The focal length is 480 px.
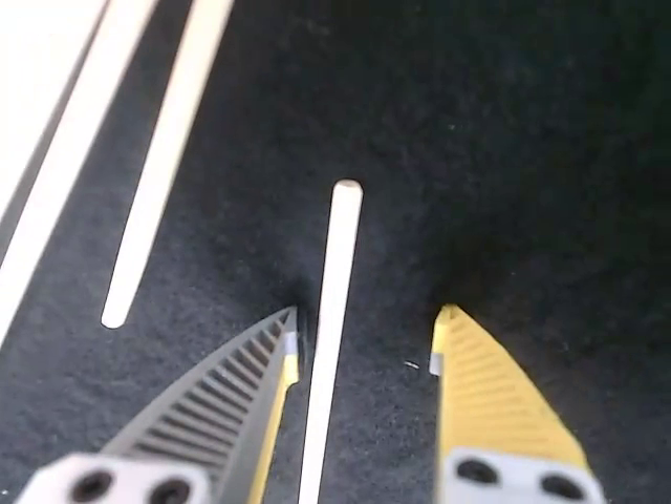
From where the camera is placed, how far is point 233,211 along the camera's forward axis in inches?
3.90

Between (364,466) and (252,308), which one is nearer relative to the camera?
(252,308)

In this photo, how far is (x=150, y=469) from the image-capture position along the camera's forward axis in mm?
72

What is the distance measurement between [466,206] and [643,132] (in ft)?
0.119

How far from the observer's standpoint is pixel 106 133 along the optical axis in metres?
0.091

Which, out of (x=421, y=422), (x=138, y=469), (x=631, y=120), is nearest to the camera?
(x=138, y=469)

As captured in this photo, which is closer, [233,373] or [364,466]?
[233,373]

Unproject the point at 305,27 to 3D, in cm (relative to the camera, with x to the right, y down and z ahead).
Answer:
(-0.3, -3.8, 8.3)

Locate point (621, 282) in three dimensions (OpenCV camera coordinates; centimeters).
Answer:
(7.0, 0.9, 11.3)

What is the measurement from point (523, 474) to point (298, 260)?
5.8cm

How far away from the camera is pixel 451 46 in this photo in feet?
0.279

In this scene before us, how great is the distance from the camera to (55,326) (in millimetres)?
113

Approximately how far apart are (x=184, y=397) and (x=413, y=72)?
2.92 inches

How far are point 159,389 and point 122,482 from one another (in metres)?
0.057

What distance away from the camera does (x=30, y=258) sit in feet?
0.343

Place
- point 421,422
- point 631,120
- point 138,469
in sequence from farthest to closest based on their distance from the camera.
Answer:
point 421,422 → point 631,120 → point 138,469

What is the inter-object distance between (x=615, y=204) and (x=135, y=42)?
10.1 centimetres

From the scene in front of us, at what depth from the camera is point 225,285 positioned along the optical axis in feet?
0.355

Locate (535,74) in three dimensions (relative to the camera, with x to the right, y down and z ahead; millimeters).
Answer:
(39, -32, 88)

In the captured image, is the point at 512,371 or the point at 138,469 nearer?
the point at 138,469

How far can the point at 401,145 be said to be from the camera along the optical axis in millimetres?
94

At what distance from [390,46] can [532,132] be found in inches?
1.30

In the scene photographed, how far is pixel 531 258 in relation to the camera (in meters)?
0.109
